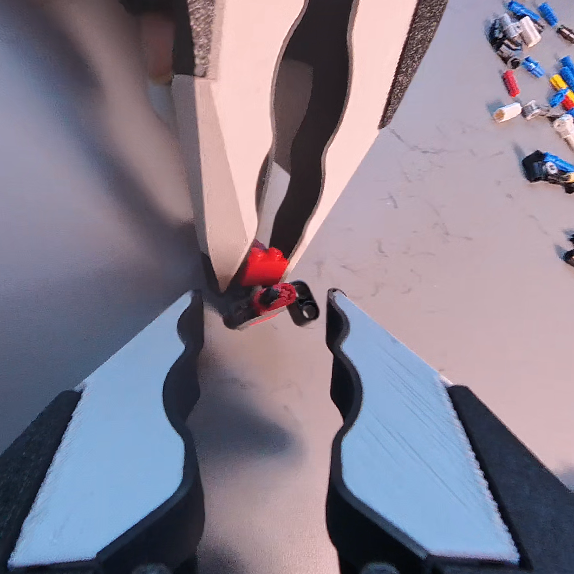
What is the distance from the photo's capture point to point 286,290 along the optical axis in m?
0.143

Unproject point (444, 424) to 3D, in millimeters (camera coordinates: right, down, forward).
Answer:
(30, 27, 83)

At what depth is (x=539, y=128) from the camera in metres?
0.282

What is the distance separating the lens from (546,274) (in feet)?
0.784

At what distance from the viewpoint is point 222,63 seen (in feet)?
0.363

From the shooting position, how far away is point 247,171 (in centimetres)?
12.6

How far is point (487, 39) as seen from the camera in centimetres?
29.0

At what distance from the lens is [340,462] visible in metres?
0.074

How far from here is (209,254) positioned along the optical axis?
0.454 feet

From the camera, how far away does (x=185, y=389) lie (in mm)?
99

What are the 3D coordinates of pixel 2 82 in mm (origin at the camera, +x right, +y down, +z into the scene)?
(-98, -69, 156)
